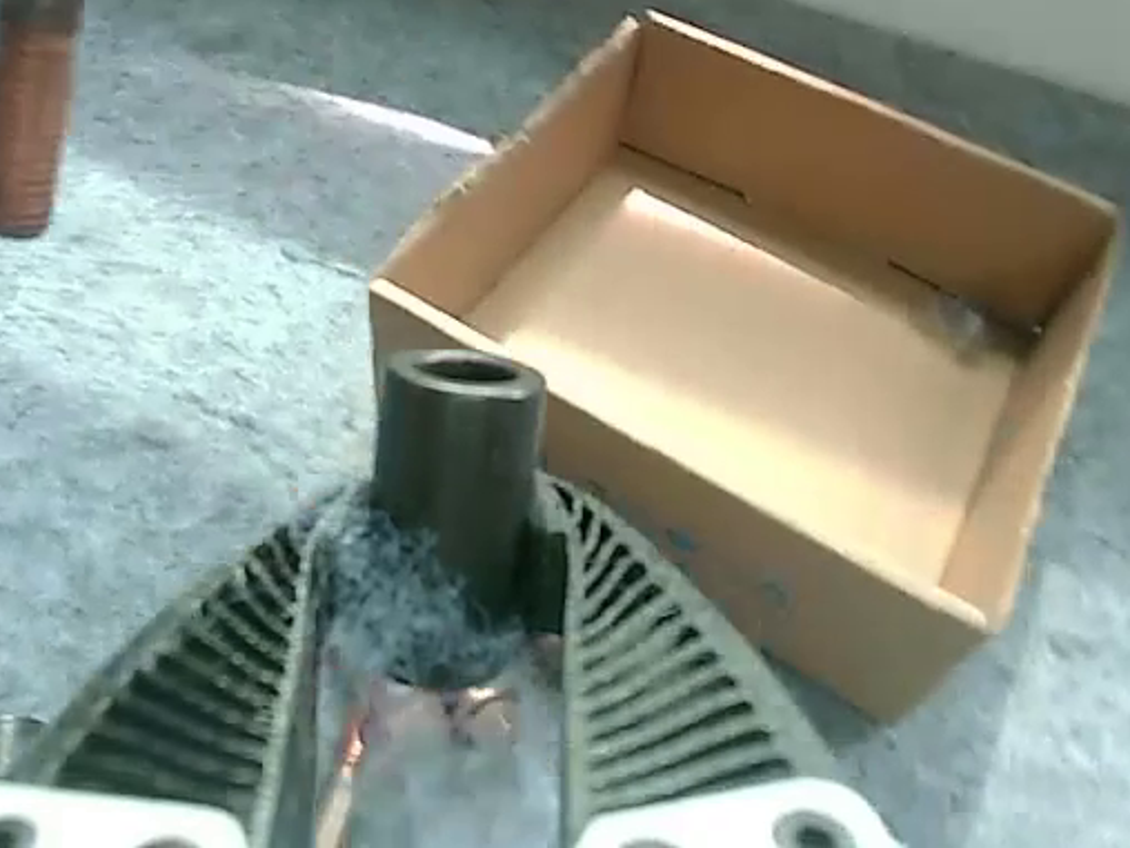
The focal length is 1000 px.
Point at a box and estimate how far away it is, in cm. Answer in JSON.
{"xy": [804, 314], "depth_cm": 31.9}
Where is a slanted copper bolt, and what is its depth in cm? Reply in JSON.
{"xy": [38, 12], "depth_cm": 11.5}
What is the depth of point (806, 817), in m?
0.073
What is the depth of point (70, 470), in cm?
26.4
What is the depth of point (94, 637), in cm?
23.6
